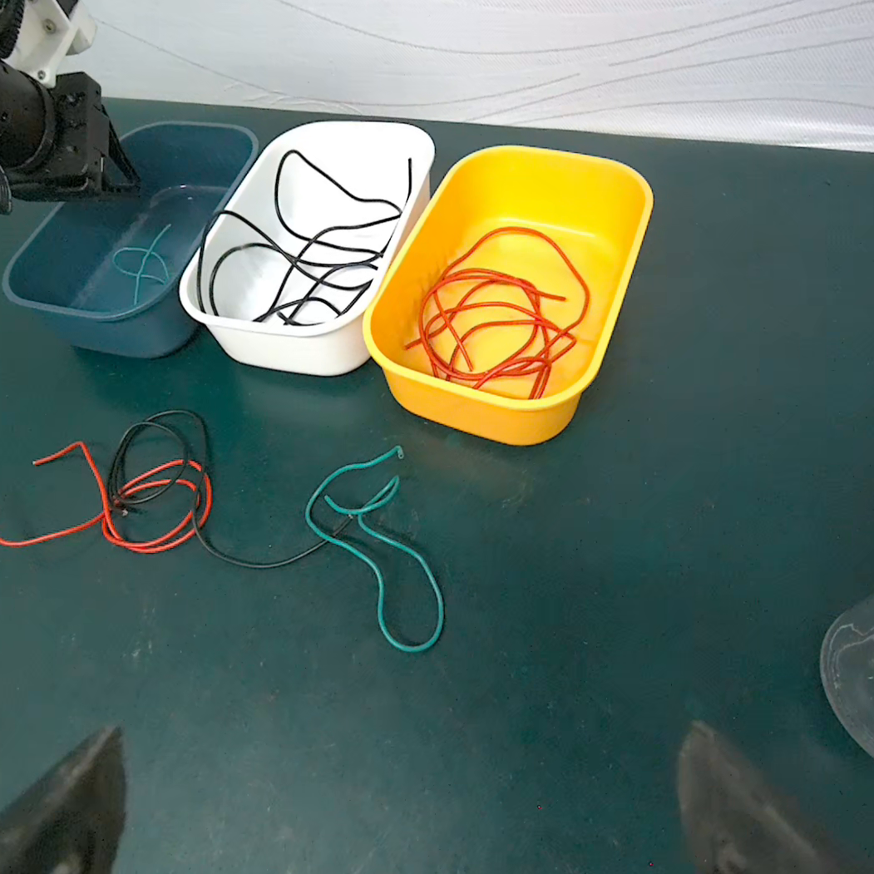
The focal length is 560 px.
### If the camera were level and pointing due north, would the blue tub @ (116,314) be toward the east or west? Format: JSON
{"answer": "west"}

### Moving the blue tub @ (116,314) away from the photo's centre by pushing: which side is the pusher on, left or right? Format: JSON
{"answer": "right"}

